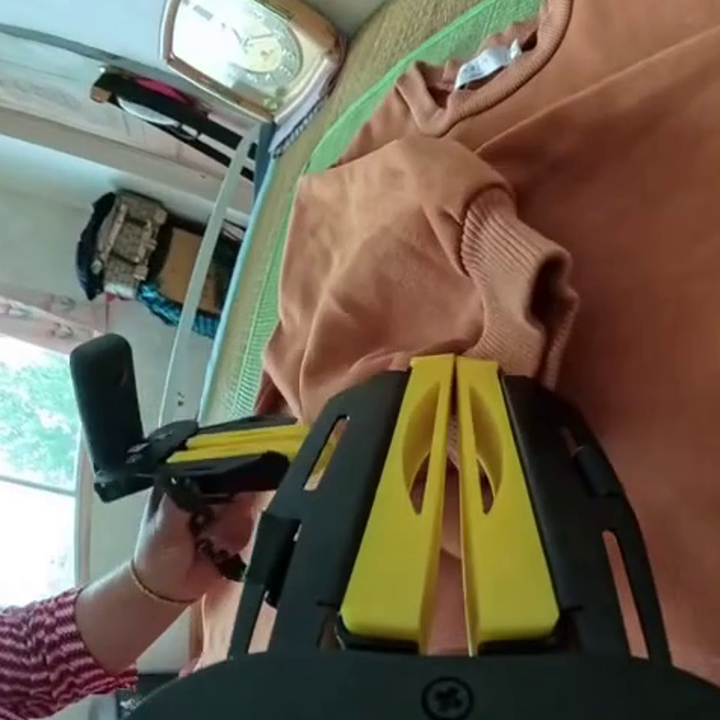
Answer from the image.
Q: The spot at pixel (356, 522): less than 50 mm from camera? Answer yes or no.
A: no
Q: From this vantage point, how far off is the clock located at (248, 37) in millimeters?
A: 686 mm
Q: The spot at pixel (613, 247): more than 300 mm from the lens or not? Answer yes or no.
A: no
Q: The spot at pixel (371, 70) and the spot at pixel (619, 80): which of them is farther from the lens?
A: the spot at pixel (371, 70)
